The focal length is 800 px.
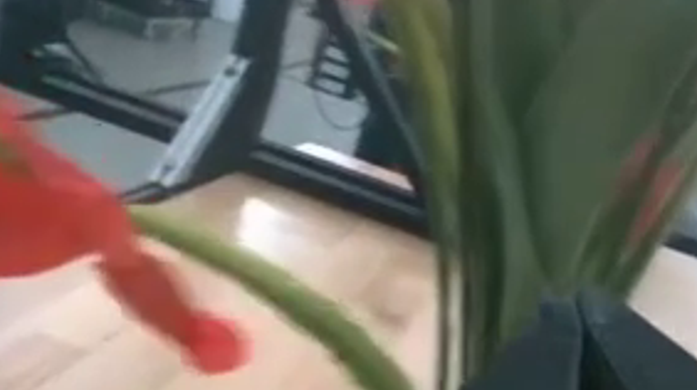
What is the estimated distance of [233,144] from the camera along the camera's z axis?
31.41 inches

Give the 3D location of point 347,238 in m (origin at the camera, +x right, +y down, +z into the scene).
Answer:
(0.003, 0.038, 0.720)

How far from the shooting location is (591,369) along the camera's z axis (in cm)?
8.5

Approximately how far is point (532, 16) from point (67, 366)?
0.38 metres

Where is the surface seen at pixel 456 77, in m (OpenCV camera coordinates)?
(0.017, -0.018, 0.125)

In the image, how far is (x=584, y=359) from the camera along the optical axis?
8.7 centimetres

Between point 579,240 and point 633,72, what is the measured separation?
27 mm

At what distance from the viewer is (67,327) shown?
0.47 meters

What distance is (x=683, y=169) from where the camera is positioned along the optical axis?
11.7 cm

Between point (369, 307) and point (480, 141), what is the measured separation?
48.5 centimetres

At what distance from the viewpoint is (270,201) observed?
757 mm

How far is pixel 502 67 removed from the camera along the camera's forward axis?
0.12 metres

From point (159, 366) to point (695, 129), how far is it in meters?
0.39

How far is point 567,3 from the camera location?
0.373 feet

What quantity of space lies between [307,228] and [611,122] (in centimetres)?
61.3

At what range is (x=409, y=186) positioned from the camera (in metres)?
0.83

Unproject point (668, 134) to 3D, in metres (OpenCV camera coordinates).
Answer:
(0.048, -0.009, 0.113)
